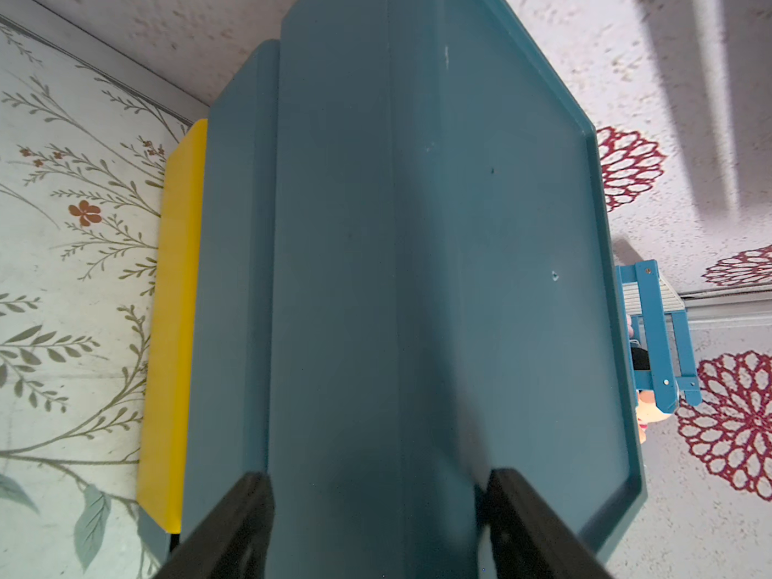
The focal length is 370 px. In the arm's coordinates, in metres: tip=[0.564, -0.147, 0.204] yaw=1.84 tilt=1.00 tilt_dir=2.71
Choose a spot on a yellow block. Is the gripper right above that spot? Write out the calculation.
Yellow block: at (163, 450)
Going straight down, the gripper lands at: (163, 421)
Offset right in the picture ≈ -0.015 m
Offset up in the picture ≈ -0.005 m
Picture right, in the arm's axes = (cos(yaw), sin(yaw)) = (cos(1.84), sin(1.84)) = (-0.266, 0.964)
Picture up, in the arm's axes = (-sin(yaw), cos(yaw)) = (-0.964, -0.266)
Move = offset right × picture right + offset up × picture up = -0.015 × (-0.266, 0.964) + (-0.005) × (-0.964, -0.266) = (0.009, -0.013) m
Target = tip + move = (0.564, -0.147) + (0.009, -0.013) = (0.573, -0.160) m
Distance to move = √(0.009² + (-0.013)²) = 0.016 m
Lined up (within 0.02 m)? 0.016 < 0.02, so yes
